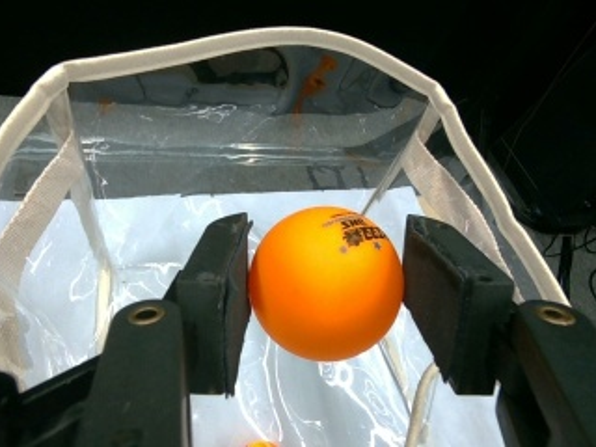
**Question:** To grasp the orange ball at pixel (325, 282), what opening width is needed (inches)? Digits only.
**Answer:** 1.3

